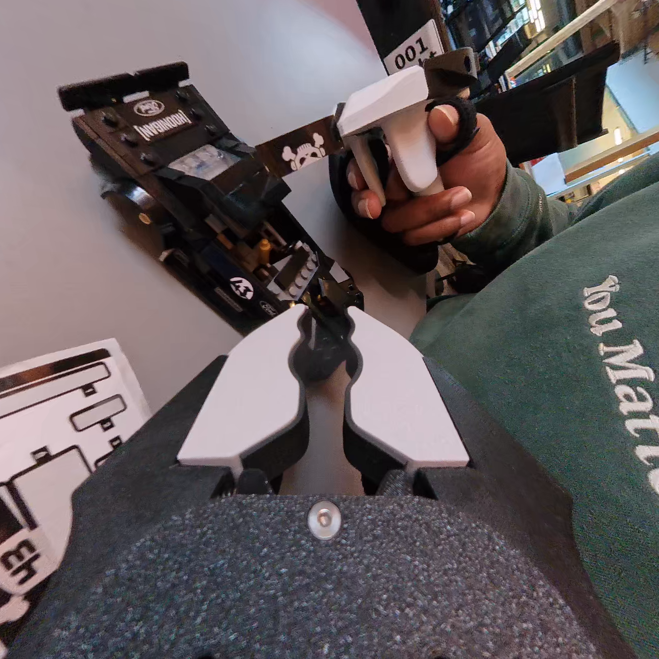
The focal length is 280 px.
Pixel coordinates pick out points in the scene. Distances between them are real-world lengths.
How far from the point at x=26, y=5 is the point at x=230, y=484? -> Around 0.208 metres
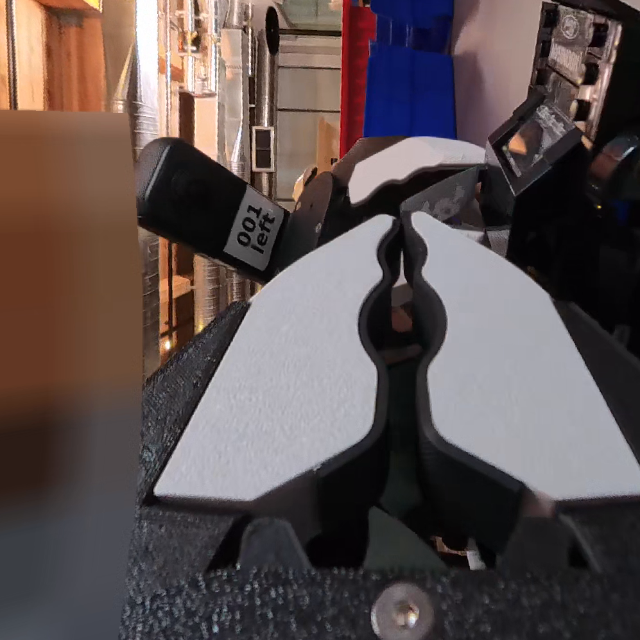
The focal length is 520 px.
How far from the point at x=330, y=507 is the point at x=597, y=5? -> Around 0.110 metres
